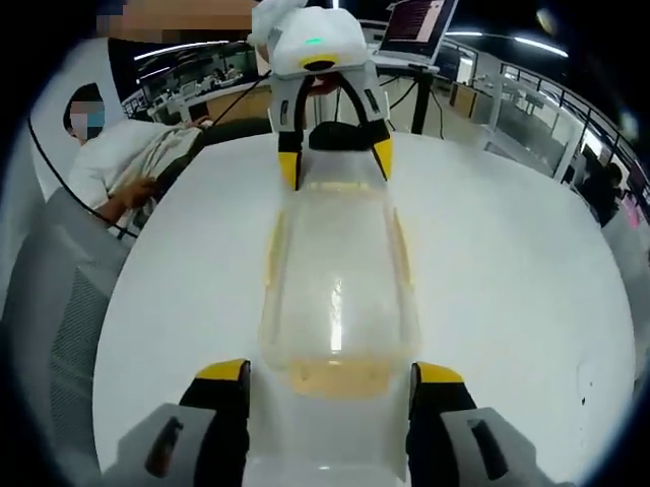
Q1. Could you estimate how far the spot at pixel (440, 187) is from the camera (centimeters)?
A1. 24.4 centimeters

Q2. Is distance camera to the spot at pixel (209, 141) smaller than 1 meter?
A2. yes

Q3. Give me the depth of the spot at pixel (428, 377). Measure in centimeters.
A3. 8.4 centimeters

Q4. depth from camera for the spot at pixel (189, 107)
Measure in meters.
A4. 1.233 meters

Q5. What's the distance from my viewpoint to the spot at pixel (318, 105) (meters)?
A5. 1.379 meters

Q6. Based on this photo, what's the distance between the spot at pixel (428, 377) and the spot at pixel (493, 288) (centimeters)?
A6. 13.6 centimeters

